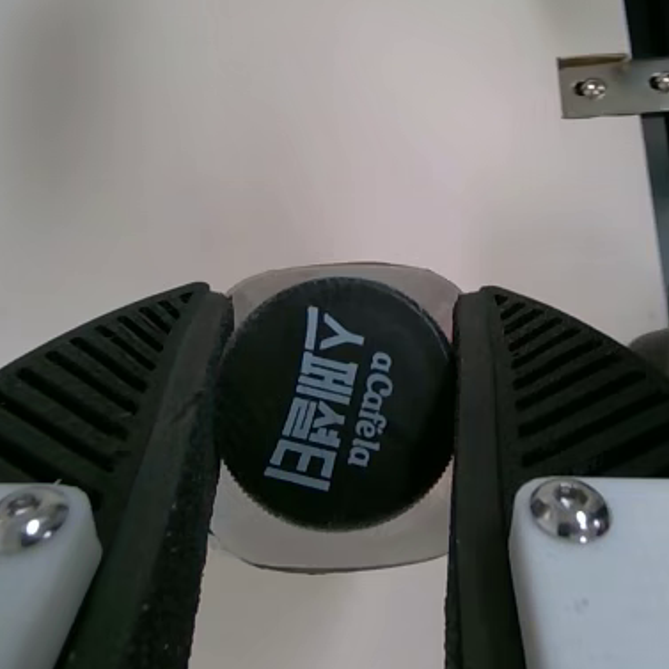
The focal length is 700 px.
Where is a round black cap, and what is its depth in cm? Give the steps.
Location: (338, 371)
Opposite edges: (335, 279), (335, 529)
Span in pixels = 529 - 279 = 250 px
Actual span: about 3.8 cm
Distance = focal length * actual span / span in pixels = 700 * 3.8 / 250 = 10.6 cm
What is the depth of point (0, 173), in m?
0.40
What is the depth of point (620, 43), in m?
0.37
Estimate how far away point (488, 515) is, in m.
0.08
